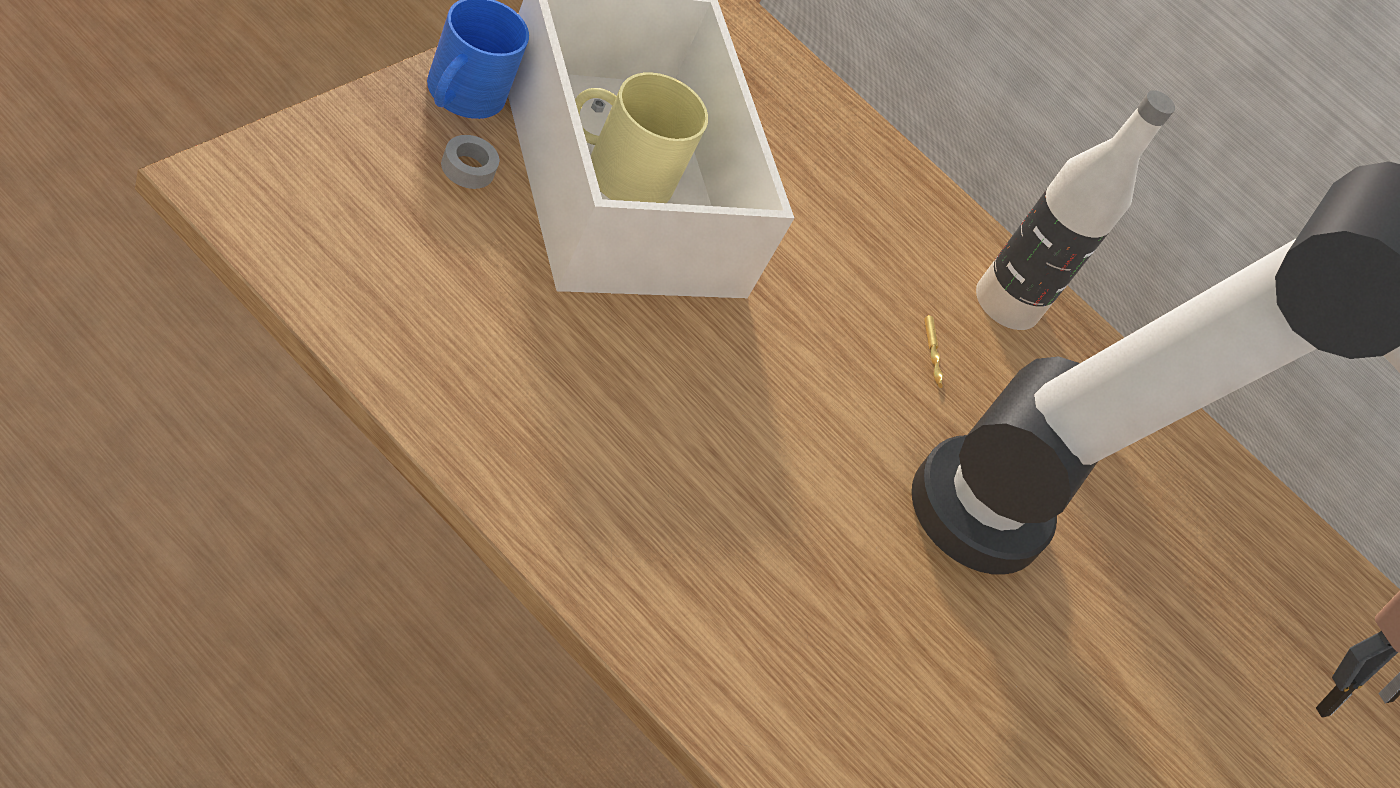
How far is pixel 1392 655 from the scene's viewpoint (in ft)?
4.697

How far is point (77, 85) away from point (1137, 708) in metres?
1.809

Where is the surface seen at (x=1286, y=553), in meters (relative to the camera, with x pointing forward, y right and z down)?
(1.770, 0.597, 0.162)

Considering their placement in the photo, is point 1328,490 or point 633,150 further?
point 1328,490

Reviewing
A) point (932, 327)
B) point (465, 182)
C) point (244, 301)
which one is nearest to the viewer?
point (244, 301)

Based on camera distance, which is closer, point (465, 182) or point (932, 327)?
point (465, 182)

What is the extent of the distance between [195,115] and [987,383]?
1.414 meters

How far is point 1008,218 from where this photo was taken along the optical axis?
2.252 meters

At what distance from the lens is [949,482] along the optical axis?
1.613 meters

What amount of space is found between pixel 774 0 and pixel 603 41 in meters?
0.616

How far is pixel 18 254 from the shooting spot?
2355mm

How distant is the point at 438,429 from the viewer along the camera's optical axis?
1487mm

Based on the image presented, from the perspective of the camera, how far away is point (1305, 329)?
1288mm

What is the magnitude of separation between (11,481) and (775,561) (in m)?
1.110

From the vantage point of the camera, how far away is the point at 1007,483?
60.24 inches

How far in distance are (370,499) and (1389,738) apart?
129.5 cm

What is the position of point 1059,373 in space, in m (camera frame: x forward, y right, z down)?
(1.550, 0.321, -0.018)

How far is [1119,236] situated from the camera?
215.5cm

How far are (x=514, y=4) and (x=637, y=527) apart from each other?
1.744 metres

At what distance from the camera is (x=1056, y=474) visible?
149.4 cm

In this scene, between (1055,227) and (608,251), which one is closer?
(608,251)

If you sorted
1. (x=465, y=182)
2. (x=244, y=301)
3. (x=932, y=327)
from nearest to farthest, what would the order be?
(x=244, y=301) < (x=465, y=182) < (x=932, y=327)

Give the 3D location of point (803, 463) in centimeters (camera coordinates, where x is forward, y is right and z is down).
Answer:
(161.1, 9.6, 6.4)
